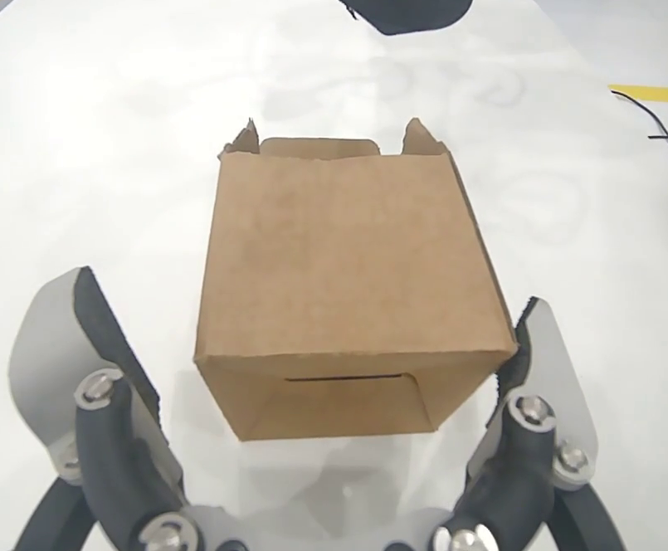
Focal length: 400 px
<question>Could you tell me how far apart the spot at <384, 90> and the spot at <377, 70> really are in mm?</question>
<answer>31</answer>
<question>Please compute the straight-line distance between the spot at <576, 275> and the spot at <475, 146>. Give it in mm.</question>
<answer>115</answer>
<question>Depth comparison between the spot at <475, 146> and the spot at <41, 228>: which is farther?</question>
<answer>spot at <475, 146></answer>
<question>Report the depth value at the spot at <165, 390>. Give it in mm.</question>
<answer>168</answer>
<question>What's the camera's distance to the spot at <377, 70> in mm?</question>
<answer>336</answer>
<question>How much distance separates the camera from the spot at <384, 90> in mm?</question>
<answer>318</answer>
